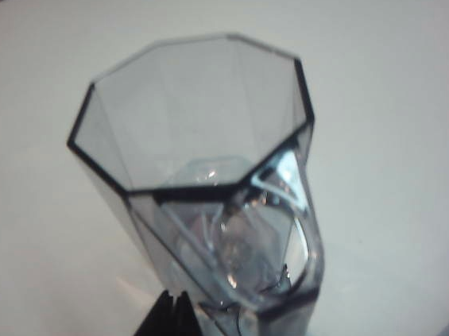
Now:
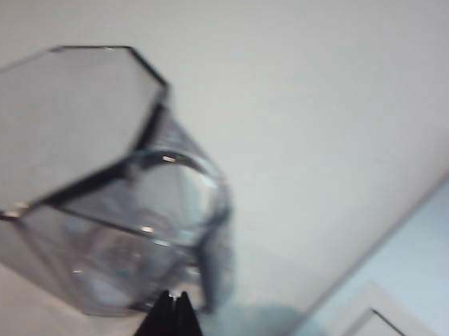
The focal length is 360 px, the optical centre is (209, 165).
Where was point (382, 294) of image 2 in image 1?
out of view
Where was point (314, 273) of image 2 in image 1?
[434, 291]
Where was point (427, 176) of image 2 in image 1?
out of view
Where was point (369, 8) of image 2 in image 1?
out of view
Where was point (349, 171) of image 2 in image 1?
out of view
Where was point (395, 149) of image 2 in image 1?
out of view
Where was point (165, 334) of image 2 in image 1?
on the gripper
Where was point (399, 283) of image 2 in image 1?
out of view
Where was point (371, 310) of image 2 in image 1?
out of view
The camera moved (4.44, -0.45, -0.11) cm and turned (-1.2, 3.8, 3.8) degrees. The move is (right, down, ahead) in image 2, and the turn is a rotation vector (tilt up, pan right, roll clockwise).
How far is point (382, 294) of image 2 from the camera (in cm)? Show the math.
In image 1: out of view, so can't triangulate
Estimated depth ≈ 14.3 cm
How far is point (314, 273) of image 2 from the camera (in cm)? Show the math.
In image 1: (434, 291)
Lens distortion: small
With the camera's turn undone = (434, 291) rotated by (1.2, -3.8, -3.8) degrees = (408, 264)
Parallax in x = 408 − 314 = 94 px
Pixels from centre = 408 − 209 = 199 px
Depth = (focal length × move right − pixels from centre × move ahead) / parallax = (360 × 4.44 − 199 × (-0.11)) / 94 = (1598.4 − (-21.89)) / 94 = 1620.29 / 94 = 17.2 cm
